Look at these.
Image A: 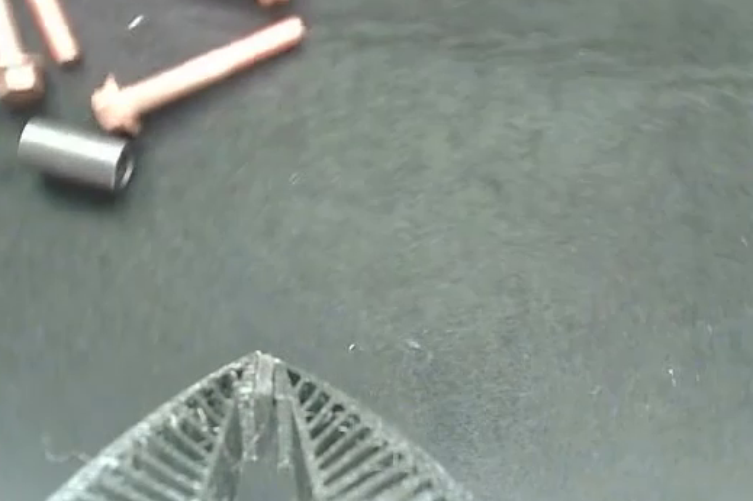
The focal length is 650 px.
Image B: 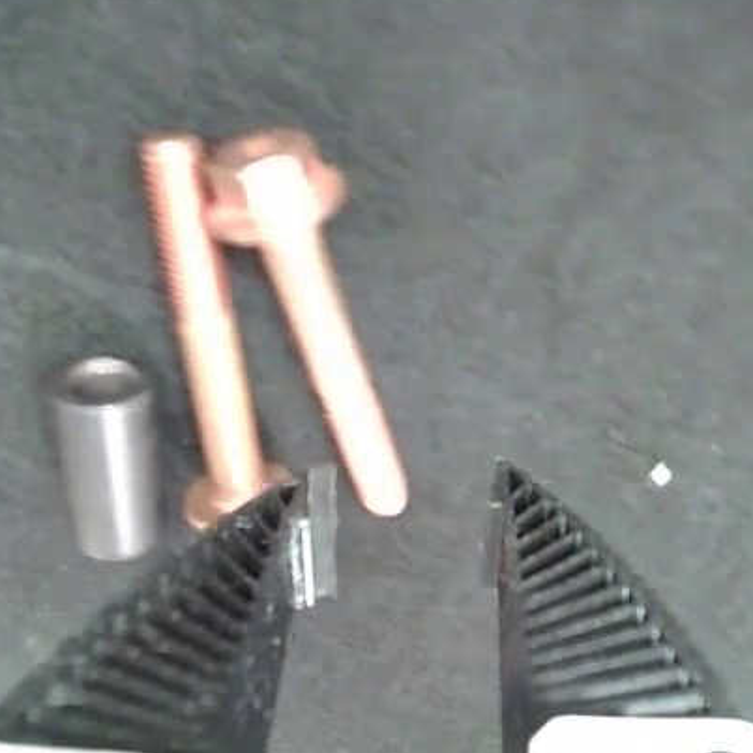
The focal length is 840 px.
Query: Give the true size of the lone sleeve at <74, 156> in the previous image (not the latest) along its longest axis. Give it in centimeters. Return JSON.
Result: {"result_cm": 4}
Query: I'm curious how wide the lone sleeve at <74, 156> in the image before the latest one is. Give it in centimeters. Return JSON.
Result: {"result_cm": 2}
